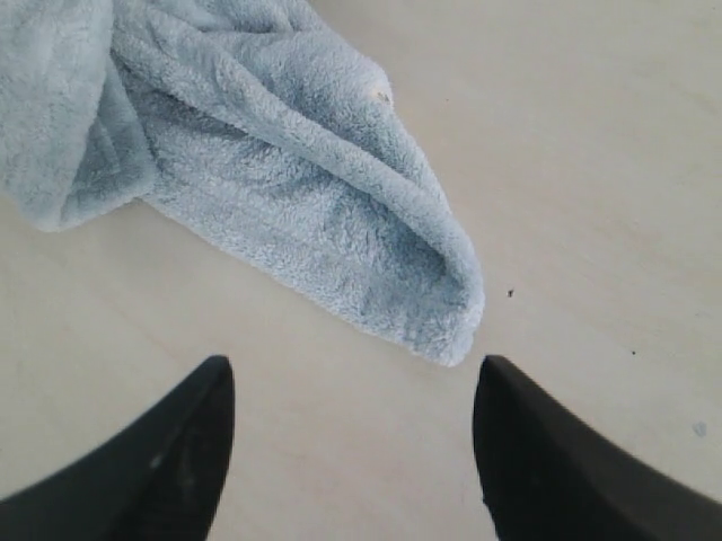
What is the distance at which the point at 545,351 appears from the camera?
0.650 feet

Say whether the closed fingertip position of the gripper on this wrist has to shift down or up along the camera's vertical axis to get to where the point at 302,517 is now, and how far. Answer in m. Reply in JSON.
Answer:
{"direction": "down", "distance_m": 0.063}

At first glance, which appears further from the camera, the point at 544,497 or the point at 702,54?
the point at 702,54

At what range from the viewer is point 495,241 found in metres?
0.22

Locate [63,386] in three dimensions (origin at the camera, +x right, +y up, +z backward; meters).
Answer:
(-0.130, -0.060, -0.246)

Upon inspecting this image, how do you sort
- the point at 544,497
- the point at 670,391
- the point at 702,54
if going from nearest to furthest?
the point at 544,497 < the point at 670,391 < the point at 702,54

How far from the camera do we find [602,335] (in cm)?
19.5

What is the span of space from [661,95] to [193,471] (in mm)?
225

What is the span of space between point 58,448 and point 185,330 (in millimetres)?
70

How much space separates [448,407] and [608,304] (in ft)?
0.22

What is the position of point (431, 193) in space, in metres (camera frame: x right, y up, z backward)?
(0.029, 0.022, -0.226)

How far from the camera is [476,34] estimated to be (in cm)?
26.8

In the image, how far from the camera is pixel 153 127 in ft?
0.85

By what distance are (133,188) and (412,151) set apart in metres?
0.13

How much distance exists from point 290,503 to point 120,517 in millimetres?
151

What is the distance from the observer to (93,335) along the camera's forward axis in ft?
0.83

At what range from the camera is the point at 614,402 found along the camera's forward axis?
0.609 feet

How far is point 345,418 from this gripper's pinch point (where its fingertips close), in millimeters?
93

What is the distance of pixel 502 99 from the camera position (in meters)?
0.25

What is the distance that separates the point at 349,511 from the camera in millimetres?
194

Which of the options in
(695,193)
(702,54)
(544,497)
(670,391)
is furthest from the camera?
(702,54)

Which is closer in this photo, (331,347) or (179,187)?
(331,347)

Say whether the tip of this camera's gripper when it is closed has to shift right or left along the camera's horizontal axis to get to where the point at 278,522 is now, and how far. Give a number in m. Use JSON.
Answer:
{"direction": "left", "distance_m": 0.028}

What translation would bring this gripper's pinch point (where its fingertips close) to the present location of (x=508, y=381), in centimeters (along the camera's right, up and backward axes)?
(2.8, 0.7, 1.6)

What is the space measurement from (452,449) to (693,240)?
11.3 cm

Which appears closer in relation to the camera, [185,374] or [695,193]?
[695,193]

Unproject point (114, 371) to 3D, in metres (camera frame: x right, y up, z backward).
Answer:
(-0.106, -0.053, -0.242)
